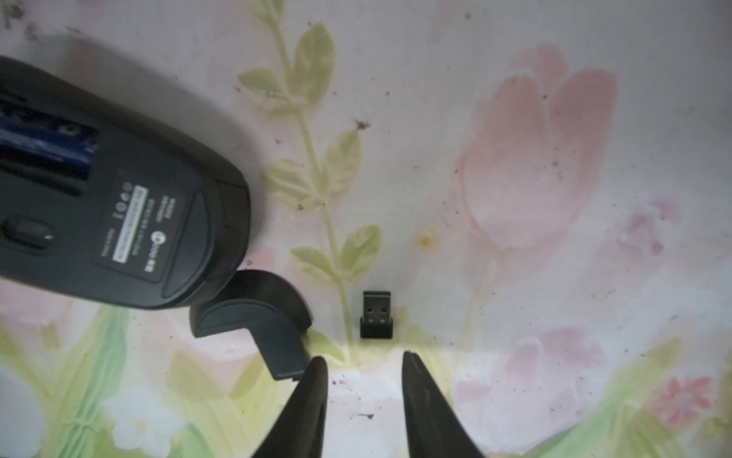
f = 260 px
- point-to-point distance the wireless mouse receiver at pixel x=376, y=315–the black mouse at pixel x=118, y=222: 9.5 cm
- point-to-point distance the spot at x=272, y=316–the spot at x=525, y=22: 13.8 cm
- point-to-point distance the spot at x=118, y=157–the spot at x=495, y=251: 13.5 cm
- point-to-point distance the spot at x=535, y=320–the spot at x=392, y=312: 6.4 cm
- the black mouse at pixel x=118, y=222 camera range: 7.9 cm
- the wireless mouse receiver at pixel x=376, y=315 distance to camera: 11.1 cm
